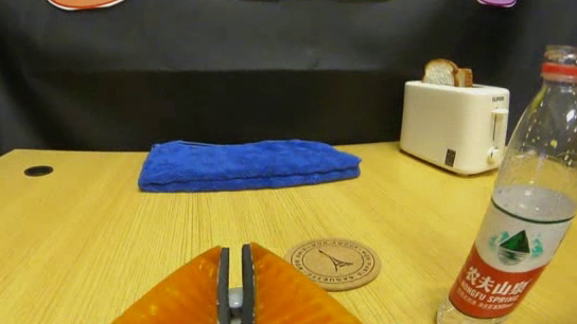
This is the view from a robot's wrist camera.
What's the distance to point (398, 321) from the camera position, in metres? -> Depth: 0.232m.
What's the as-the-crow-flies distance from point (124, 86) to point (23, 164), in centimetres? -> Roughly 27.1cm.
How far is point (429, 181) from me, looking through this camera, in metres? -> 0.518m.
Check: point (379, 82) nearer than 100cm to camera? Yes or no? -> yes
